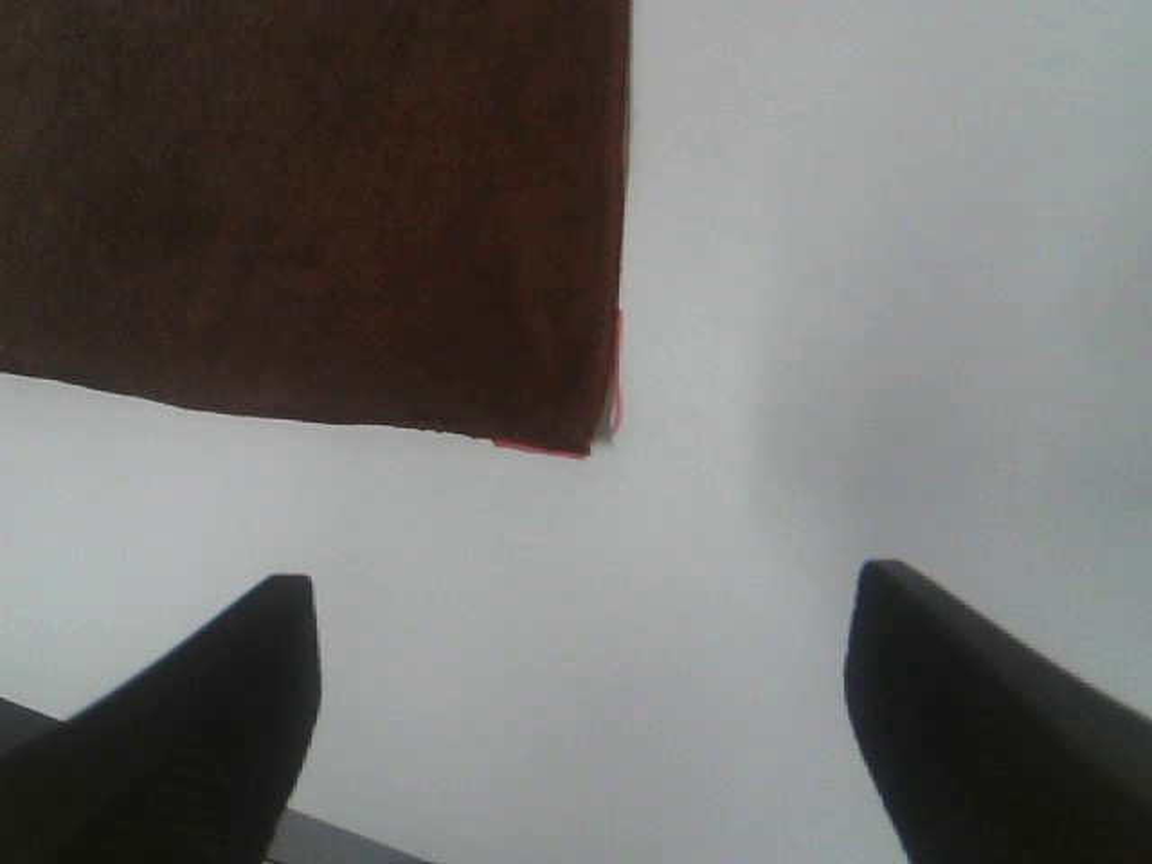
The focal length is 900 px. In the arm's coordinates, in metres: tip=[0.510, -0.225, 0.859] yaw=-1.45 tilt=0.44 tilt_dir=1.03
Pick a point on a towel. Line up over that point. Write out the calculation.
Towel: at (308, 198)
Spot straight below the gripper: (725, 483)
Error right in the picture: about -0.128 m
Error up in the picture: about 0.076 m
Picture right, in the arm's axes = (cos(yaw), sin(yaw)) = (cos(-1.45), sin(-1.45)) = (0.121, -0.993)
Picture up, in the arm's axes = (-sin(yaw), cos(yaw)) = (0.993, 0.121)
Move = error right * picture right + error up * picture up = -0.128 * (0.121, -0.993) + 0.076 * (0.993, 0.121) = (0.060, 0.136) m
New position = tip + move = (0.510, -0.225) + (0.060, 0.136) = (0.570, -0.089) m
Length of the move = sqrt(0.060^2 + 0.136^2) = 0.149 m
Lined up already (within 0.02 m)? 0.149 >= 0.02, so no
